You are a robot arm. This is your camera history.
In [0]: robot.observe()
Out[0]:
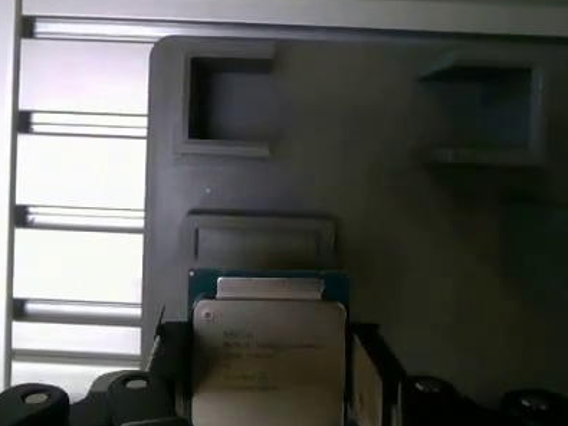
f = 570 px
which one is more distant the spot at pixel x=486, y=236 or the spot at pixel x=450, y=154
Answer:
spot at pixel x=486, y=236
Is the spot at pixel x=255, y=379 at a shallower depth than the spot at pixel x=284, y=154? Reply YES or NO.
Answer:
YES.
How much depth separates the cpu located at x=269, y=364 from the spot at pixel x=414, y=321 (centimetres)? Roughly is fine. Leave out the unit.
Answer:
8
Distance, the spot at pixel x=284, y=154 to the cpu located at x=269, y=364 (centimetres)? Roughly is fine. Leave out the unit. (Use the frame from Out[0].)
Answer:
10
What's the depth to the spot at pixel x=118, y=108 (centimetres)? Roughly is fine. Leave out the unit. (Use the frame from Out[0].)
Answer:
23
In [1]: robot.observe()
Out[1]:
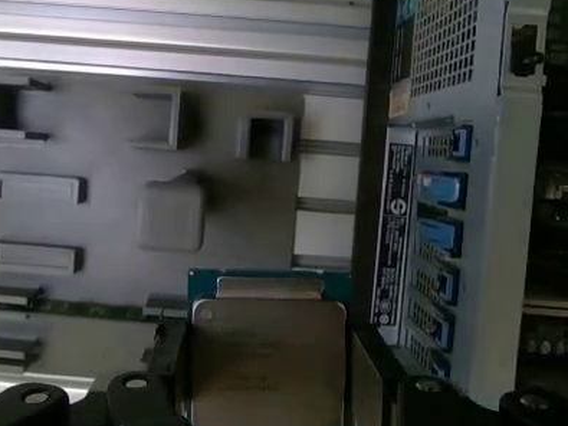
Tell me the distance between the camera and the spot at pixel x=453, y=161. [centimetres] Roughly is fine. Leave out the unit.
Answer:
26
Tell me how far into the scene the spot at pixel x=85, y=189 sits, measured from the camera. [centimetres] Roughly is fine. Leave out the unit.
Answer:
37
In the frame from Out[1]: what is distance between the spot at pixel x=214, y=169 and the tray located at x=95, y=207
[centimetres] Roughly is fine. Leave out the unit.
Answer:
8
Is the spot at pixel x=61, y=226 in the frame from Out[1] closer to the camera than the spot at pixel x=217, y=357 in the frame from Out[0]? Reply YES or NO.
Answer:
NO.
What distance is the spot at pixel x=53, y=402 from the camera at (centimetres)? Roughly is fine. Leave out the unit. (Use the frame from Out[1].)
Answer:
10
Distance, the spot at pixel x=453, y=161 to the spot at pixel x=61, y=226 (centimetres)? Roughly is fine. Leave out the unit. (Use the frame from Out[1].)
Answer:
25
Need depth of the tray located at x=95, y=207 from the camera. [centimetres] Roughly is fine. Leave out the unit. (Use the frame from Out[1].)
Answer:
37
